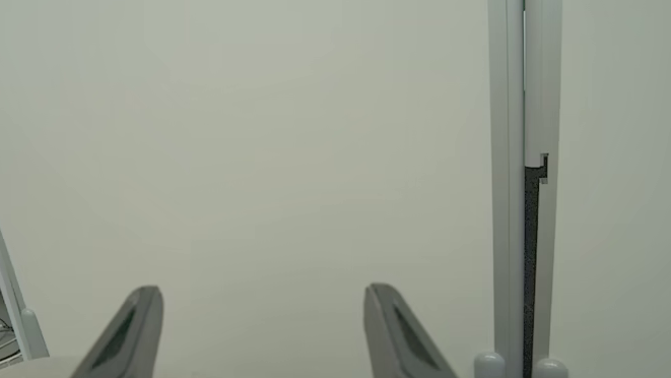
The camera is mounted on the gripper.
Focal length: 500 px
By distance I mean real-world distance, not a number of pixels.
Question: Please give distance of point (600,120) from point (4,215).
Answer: 104 centimeters

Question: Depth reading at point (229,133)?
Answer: 73 centimeters

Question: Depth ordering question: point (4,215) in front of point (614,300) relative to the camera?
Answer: Nope

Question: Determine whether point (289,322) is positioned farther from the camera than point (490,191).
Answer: Yep

